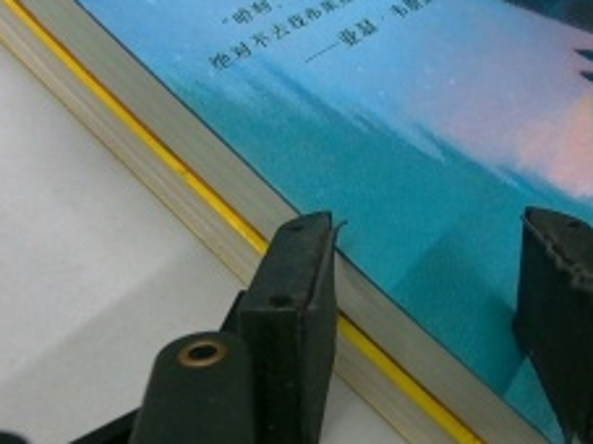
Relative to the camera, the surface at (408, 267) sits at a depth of 9.6 cm.
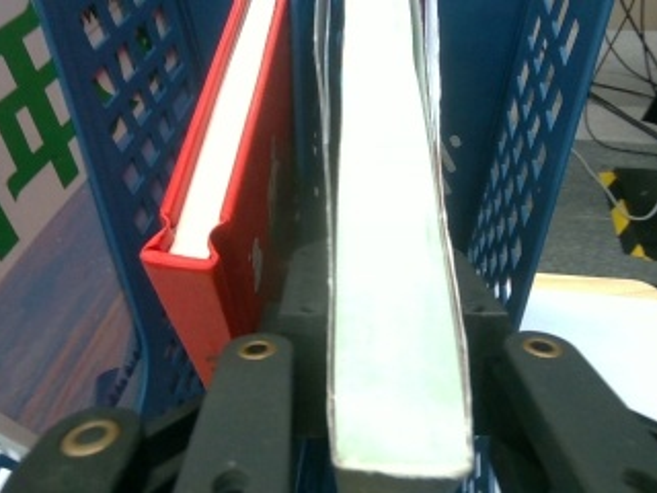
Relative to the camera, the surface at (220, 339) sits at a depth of 6.9 cm.
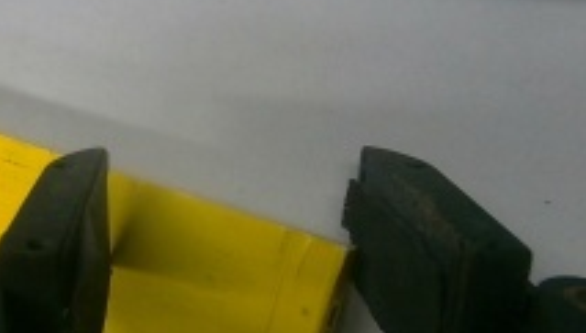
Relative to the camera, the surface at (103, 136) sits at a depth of 12.9 cm.
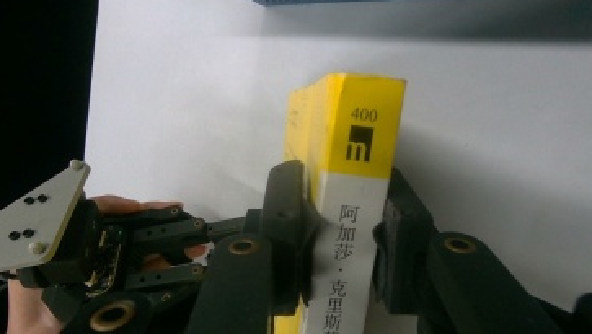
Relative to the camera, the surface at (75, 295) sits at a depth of 19.7 cm.
